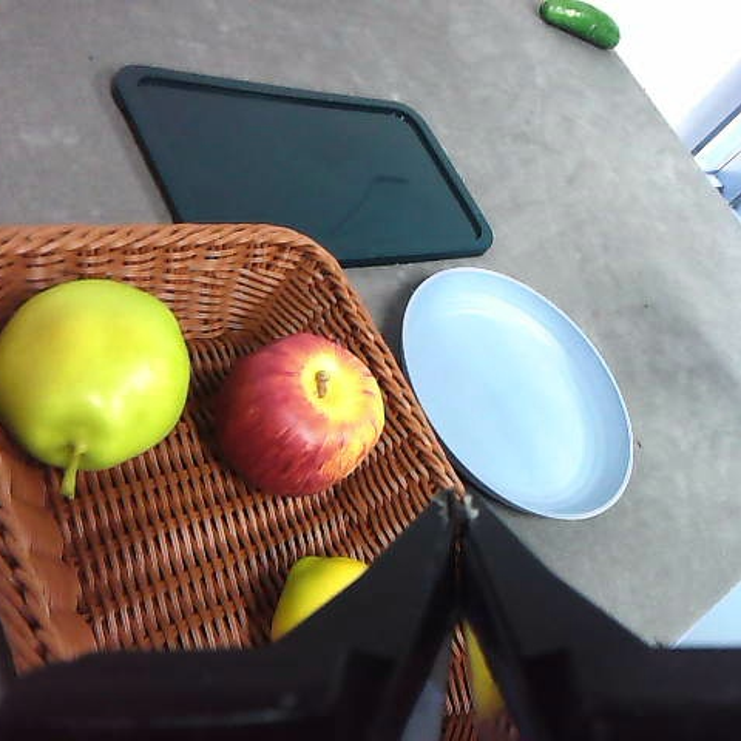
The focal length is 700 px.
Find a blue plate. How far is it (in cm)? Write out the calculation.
Location: (524, 402)
Edges: (442, 272), (594, 515)
Size in the image = sqrt((594 - 442)**2 + (515 - 272)**2) = 287 px
True size ~ 20.2 cm
Depth = focal length * true size / size in the image = 700 * 20.2 / 287 = 49.3 cm
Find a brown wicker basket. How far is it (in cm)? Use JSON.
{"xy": [165, 556], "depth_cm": 30.2}
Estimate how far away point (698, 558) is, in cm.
53.7
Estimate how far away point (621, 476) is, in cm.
50.4
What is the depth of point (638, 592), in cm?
47.9
